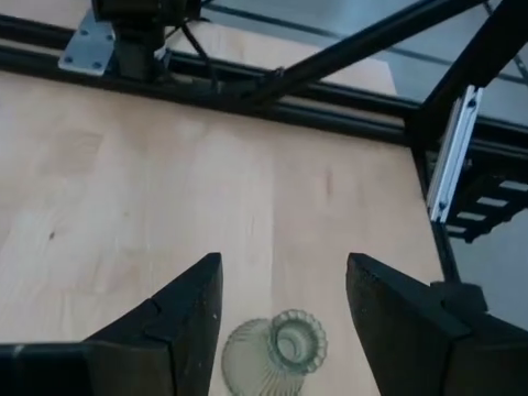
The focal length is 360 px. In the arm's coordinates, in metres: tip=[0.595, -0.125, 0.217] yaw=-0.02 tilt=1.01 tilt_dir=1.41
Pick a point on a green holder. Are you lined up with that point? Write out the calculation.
Green holder: pixel (277, 354)
Spot straight below the gripper: (201, 386)
Offset right in the image ~ 0.035 m
Offset up in the image ~ 0.005 m
Image right, in the arm's axes = (cos(yaw), sin(yaw)) = (cos(-0.02), sin(-0.02)) = (1.000, -0.020)
Image up, in the arm's axes = (-sin(yaw), cos(yaw)) = (0.020, 1.000)
Move = offset right * image right + offset up * image up = 0.035 * (1.000, -0.020) + 0.005 * (0.020, 1.000) = (0.035, 0.004) m
Target = tip + move = (0.595, -0.125) + (0.035, 0.004) = (0.630, -0.121) m
Distance to move = sqrt(0.035**2 + 0.004**2) = 0.035 m
Lined up (within 0.02 m)? 0.035 >= 0.02, so no
